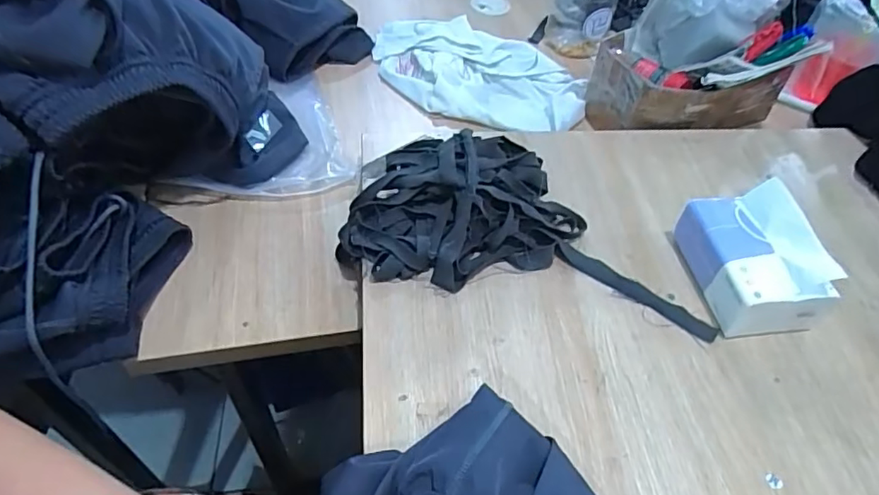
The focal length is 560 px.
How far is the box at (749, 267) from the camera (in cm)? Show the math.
Endpoints: (728, 198), (798, 330)
Actual span ≈ 13.5 cm
Span in the image = √((798 - 728)² + (330 - 198)²) = 149 px
Distance = focal length · actual span / span in the image = 560 · 13.5 / 149 = 50.7 cm
